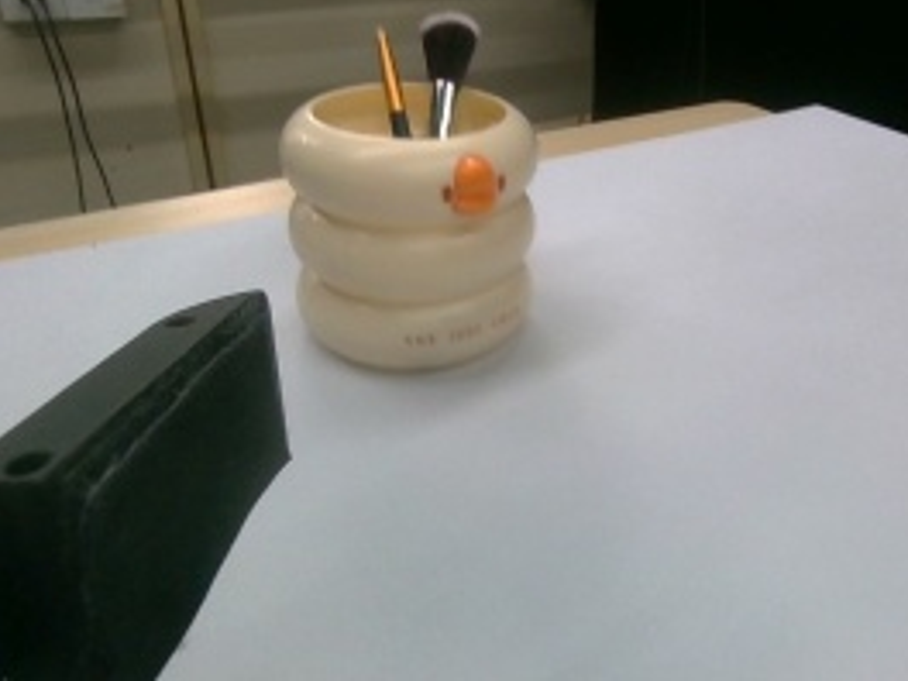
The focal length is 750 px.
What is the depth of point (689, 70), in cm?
160.1
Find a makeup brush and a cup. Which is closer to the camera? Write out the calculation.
Makeup brush: pixel (445, 32), depth ≈ 32.0 cm
Cup: pixel (411, 218), depth ≈ 27.0 cm
Compare the depths: 27.0 < 32.0
Closer: cup
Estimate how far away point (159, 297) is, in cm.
34.7
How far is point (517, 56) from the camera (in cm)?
184.8
